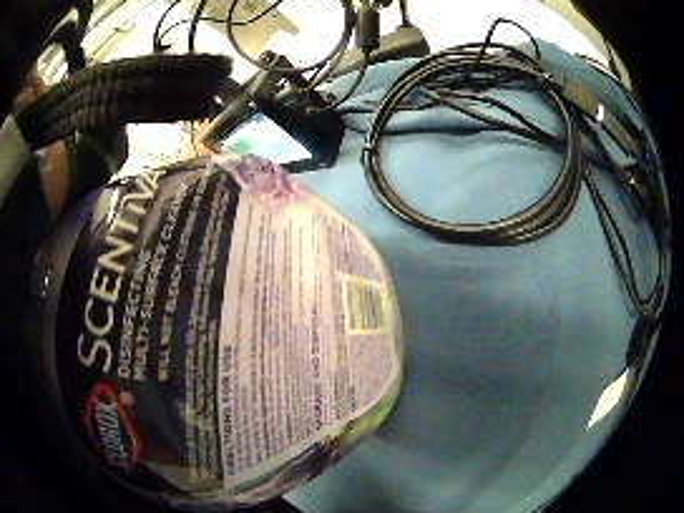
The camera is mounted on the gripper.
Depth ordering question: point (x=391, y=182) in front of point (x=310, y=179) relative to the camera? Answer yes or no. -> Yes
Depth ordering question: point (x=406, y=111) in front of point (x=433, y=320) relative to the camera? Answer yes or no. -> No
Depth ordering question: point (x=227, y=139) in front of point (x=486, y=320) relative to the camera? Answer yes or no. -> No
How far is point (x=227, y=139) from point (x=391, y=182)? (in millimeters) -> About 161mm
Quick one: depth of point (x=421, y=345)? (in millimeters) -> About 101mm
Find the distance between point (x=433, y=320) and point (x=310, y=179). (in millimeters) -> About 167mm
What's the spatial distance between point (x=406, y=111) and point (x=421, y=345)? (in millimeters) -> About 170mm
